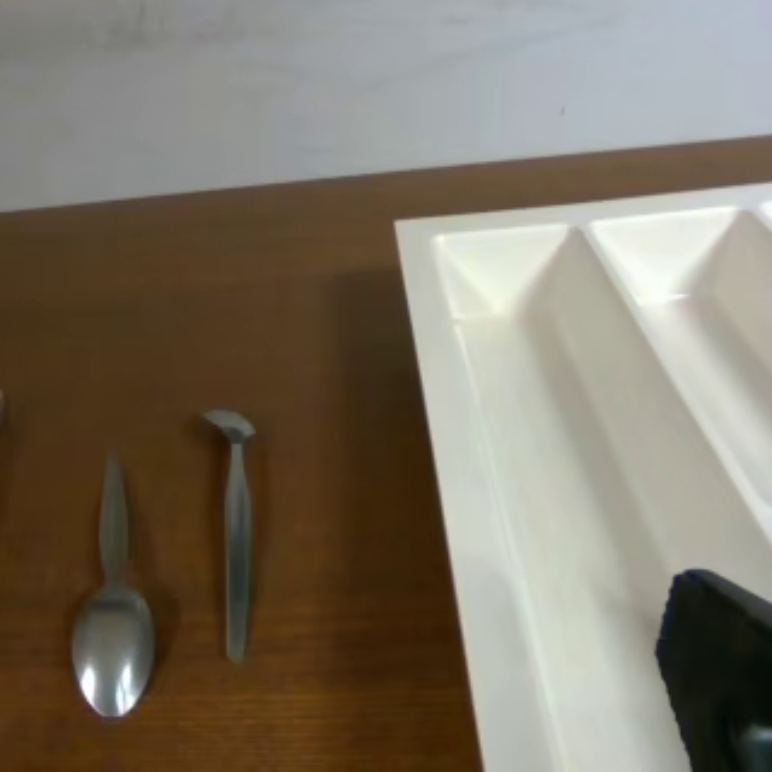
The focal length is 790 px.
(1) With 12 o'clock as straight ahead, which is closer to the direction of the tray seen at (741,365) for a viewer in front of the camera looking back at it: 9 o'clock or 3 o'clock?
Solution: 9 o'clock.
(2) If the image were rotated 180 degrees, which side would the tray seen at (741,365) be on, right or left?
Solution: Left.
